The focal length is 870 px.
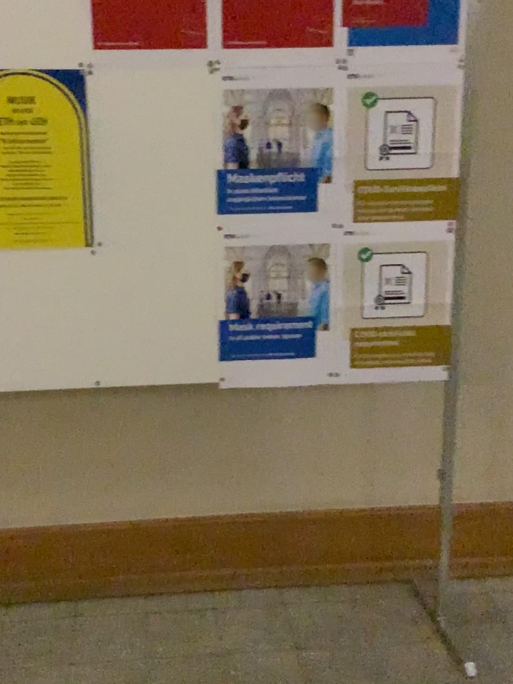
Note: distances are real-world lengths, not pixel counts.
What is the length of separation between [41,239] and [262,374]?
65cm

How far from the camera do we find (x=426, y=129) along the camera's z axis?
207 cm

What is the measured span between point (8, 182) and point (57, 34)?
0.36m

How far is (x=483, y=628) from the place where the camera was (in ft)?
8.07

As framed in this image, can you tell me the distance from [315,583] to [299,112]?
4.61 ft

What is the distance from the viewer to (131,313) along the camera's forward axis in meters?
2.13

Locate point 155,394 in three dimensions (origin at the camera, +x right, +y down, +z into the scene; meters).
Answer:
(-0.29, 0.15, 2.49)

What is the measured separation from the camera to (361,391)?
2.53 metres

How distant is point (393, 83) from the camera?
203 cm

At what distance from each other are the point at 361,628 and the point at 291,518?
37cm

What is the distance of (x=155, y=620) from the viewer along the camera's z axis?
2481 mm

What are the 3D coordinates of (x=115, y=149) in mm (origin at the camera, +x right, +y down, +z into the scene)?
(-333, -453, 2002)

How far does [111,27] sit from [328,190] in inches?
25.1

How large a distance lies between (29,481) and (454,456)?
4.14ft

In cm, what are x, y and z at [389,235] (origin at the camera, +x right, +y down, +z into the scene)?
(33, -26, 214)

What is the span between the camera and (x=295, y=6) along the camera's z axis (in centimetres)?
195

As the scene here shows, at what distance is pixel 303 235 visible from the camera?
6.96 ft

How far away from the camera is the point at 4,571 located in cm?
255
